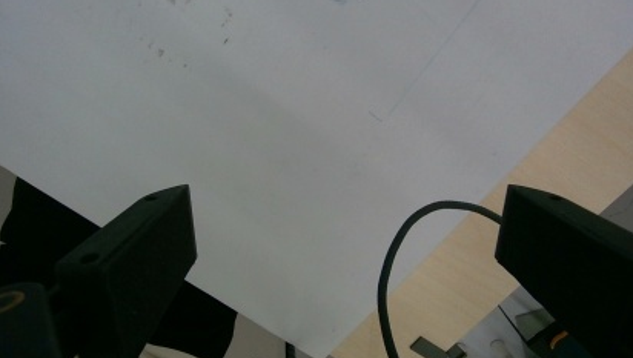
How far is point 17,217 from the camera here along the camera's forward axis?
49.3 cm

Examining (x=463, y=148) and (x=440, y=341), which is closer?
(x=463, y=148)

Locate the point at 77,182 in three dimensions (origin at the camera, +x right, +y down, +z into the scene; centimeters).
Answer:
(-23.5, 0.3, 32.4)

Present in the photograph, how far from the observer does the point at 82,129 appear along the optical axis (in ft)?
1.012

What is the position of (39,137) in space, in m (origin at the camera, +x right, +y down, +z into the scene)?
(-0.263, -0.039, 0.311)

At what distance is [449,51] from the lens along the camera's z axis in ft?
0.929

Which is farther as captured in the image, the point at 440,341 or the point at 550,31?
the point at 440,341

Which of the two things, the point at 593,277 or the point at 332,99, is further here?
the point at 332,99

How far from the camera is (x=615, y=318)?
0.214 ft

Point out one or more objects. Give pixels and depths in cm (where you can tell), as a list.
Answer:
- black cable (386, 271)
- white sheet (295, 109): 30.0 cm

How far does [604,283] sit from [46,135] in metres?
0.401

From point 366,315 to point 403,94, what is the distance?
23.7 centimetres

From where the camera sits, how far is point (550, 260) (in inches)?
3.13

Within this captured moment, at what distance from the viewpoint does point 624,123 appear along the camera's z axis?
313 millimetres

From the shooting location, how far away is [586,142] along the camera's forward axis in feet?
1.046

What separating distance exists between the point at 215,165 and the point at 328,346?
239 mm

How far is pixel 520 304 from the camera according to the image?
1.263 m

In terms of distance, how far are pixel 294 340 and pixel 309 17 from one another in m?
0.333
